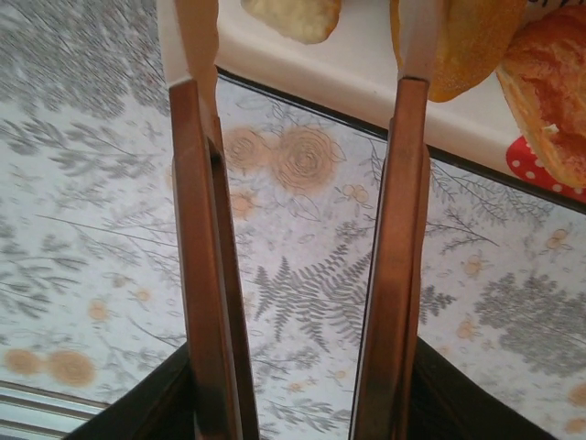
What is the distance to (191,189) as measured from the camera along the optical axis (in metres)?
0.08

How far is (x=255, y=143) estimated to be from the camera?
23.4 centimetres

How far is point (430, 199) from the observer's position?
248mm

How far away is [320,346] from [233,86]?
209 mm

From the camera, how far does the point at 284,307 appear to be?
0.28m

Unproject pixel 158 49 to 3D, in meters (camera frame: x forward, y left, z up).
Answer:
(0.213, 0.082, 0.104)

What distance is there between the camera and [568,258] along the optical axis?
266mm

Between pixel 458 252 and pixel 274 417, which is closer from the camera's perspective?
pixel 458 252

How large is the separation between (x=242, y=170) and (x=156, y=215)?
0.231 feet

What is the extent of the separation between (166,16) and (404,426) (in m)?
0.11

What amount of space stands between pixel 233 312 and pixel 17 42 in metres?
0.24

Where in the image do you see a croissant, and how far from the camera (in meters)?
(549,91), 0.199 meters

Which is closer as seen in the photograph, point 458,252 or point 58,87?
point 58,87

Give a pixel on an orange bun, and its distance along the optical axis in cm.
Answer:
[472,38], 18.0 cm

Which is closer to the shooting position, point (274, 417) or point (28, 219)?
point (28, 219)

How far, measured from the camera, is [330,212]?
0.25 meters

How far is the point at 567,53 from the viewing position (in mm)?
187

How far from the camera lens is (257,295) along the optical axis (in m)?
0.28

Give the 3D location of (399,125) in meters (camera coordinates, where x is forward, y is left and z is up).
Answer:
(0.080, -0.024, 0.022)
